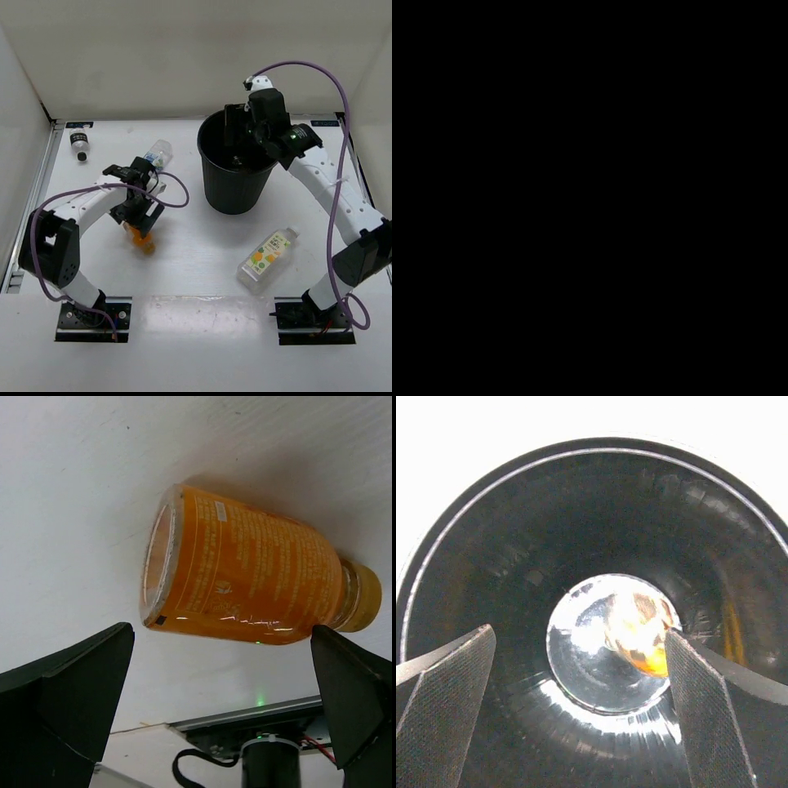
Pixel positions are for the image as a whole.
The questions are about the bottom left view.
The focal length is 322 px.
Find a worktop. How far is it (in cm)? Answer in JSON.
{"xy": [75, 494], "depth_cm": 16.9}
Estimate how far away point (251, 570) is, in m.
0.13
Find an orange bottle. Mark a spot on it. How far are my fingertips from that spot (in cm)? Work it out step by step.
Where the fingertips would meet: pixel (220, 630), depth ≈ 14.9 cm
Orange bottle: pixel (246, 580), depth ≈ 13.1 cm
Forward = object depth − fingertip depth = 13.1 − 14.9 = -1.8 cm
Right of the fingertips ≈ 1.1 cm
Down from the fingertips ≈ -2.3 cm
Total distance = √(forward² + right² + down²) = √((-1.8)² + 1.1² + (-2.3)²) = 3.1 cm
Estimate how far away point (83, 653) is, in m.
0.10
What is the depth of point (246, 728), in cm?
34.7
